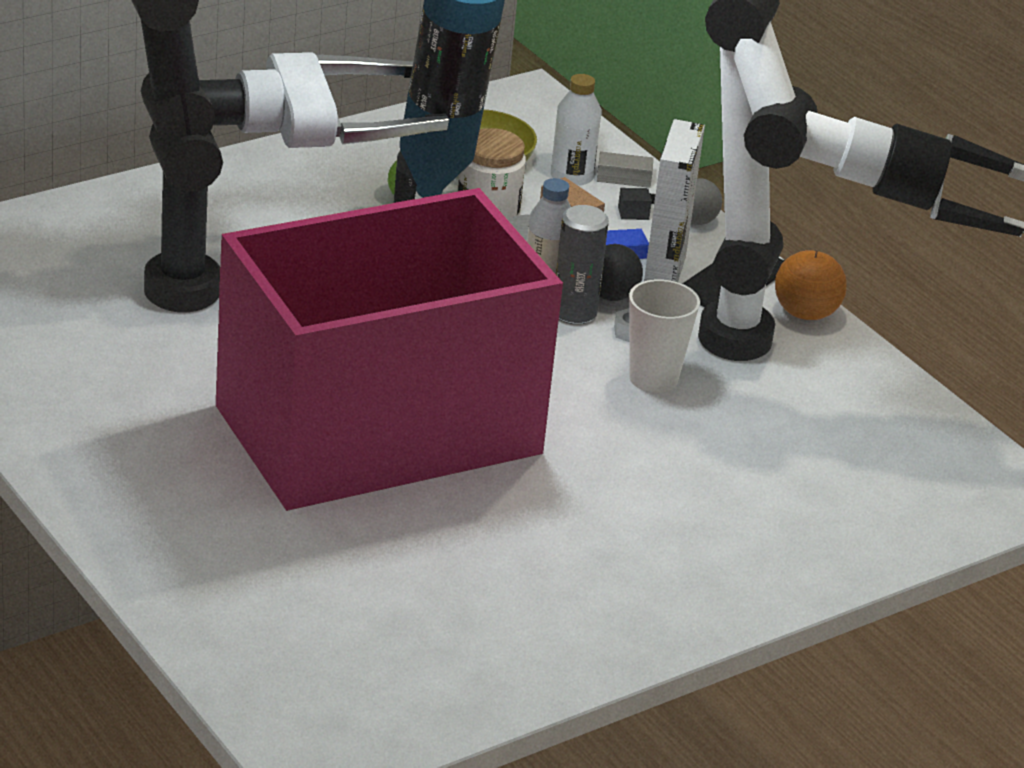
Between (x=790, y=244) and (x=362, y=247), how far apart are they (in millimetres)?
2023

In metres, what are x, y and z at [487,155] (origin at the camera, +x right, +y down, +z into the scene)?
(-0.029, -0.271, 3.464)

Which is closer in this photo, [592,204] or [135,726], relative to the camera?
[592,204]

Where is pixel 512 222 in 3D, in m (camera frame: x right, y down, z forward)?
(0.001, -0.192, 3.468)

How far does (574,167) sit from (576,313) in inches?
12.47

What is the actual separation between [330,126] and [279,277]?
210mm

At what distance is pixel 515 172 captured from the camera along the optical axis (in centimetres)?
348.1

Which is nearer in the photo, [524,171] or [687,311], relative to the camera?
[687,311]

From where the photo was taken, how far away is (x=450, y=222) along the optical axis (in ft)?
10.365

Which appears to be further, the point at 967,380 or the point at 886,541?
the point at 967,380

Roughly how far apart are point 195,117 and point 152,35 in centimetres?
11.2

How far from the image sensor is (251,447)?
3.086m

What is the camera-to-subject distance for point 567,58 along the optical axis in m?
5.431

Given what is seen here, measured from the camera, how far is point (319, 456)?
3.004m

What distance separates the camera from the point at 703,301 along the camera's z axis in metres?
3.412

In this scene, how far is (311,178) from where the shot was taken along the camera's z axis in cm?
357.9

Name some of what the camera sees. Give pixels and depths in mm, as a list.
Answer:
- bottle (577, 132): 3576 mm
- jar (497, 170): 3471 mm

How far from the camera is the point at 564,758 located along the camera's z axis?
3.903 m
